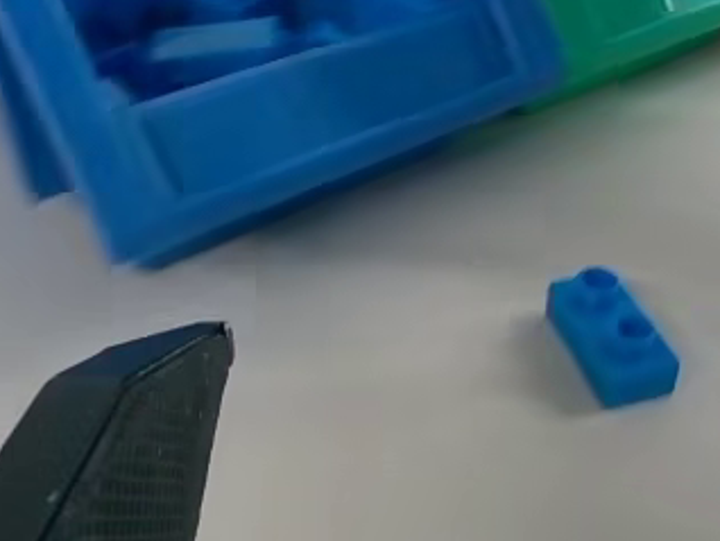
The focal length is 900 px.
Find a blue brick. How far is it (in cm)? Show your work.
Pixel: (612, 336)
Edges: (575, 277), (649, 397)
Apparent size = √((649 - 575)² + (397 - 277)²) = 141 px
Actual size ≈ 3.0 cm
Depth = focal length × actual size / apparent size = 900 × 3.0 / 141 = 19.1 cm
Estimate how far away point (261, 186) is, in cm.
19.4
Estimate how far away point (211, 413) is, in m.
0.10
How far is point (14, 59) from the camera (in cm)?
18.3
